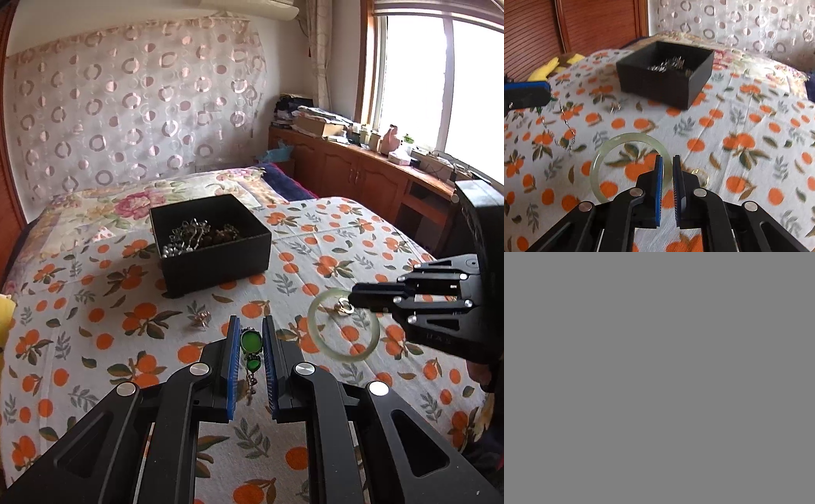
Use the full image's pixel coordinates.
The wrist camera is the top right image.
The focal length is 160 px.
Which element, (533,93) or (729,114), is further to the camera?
(729,114)

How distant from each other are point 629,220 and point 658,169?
0.143 feet

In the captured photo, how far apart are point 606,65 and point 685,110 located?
0.828ft

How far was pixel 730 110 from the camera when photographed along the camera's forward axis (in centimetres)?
23.2

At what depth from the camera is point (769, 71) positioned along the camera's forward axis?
88.5 cm

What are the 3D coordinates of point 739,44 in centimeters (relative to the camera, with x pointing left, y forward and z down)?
(-99.5, 168.5, -101.0)

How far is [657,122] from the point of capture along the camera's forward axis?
224 mm

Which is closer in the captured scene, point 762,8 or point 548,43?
point 548,43

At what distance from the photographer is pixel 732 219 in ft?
0.216

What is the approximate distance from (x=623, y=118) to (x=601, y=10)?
1039mm

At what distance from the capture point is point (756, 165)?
0.164 meters

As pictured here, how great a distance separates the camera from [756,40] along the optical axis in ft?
4.997

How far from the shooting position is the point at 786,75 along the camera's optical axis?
857mm

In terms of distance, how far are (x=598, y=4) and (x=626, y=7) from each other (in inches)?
11.36

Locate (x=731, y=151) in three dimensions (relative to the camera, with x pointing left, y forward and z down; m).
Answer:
(-0.086, 0.182, 0.031)

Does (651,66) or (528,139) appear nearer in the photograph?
(528,139)

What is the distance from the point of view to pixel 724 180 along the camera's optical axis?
0.157m
